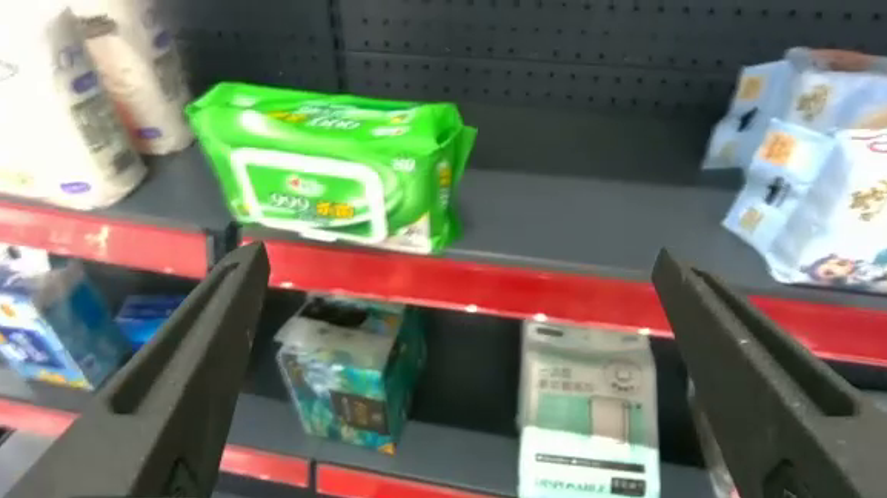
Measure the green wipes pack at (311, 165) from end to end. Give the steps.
Physical size ≈ 21.1 cm
Edges: (205, 155), (459, 180)
Size in pixels = √((459 - 205)² + (180 - 155)²) = 255 px
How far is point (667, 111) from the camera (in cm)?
57.5
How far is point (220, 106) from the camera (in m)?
0.40
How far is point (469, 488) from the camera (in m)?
0.71
